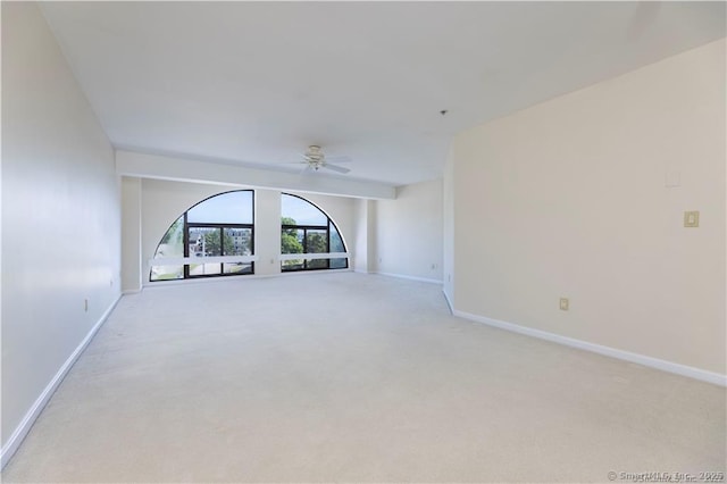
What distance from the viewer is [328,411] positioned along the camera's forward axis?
74.9 inches

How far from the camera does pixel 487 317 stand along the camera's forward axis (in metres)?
3.85

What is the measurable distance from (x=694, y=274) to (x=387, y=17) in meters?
2.92

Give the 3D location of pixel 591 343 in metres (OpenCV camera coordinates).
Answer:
(2.11, 0.94, 2.94)

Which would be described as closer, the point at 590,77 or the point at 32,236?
the point at 32,236

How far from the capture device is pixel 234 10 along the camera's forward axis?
1986mm

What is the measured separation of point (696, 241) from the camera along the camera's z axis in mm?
2400

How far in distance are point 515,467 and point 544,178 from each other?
9.06 feet

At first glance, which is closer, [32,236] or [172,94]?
[32,236]

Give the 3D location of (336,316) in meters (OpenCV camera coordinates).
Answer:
(-0.36, 0.99, 4.23)

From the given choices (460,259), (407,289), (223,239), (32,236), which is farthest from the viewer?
(223,239)

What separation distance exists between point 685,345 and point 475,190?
2.39m

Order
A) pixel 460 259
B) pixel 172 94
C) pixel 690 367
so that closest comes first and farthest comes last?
pixel 690 367
pixel 172 94
pixel 460 259

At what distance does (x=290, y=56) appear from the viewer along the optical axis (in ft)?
8.20

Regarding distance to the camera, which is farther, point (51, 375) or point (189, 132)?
point (189, 132)

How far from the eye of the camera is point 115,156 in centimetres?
504

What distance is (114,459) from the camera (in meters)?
1.48

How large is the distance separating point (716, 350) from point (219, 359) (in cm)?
382

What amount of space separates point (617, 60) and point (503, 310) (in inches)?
100

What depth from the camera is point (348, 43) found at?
7.64 ft

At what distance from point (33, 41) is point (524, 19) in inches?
120

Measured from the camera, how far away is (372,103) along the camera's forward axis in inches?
134

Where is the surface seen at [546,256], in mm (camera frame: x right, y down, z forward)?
(1893, 147, 3273)
